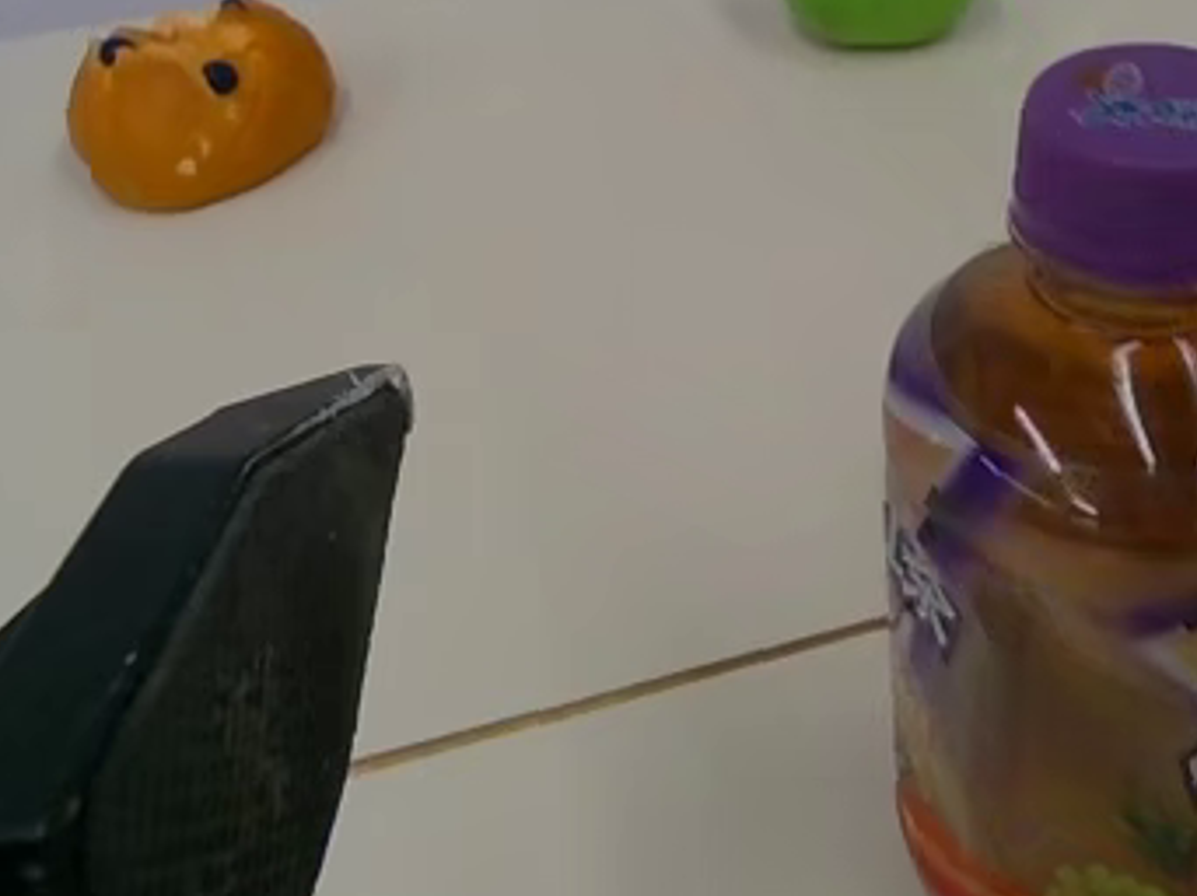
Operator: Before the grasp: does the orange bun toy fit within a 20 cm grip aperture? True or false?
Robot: true
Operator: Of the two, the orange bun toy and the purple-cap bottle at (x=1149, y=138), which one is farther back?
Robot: the orange bun toy
